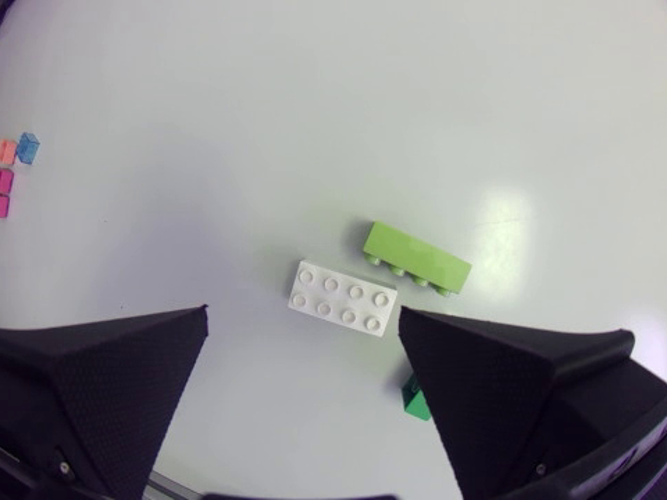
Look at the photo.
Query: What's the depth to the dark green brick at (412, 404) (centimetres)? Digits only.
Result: 17.8
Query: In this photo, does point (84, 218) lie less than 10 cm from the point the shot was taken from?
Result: nope
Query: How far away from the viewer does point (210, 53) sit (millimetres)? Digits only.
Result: 214
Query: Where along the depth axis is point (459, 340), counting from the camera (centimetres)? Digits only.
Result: 8.1
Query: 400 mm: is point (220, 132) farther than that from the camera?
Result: nope
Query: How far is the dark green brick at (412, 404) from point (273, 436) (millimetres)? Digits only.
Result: 121
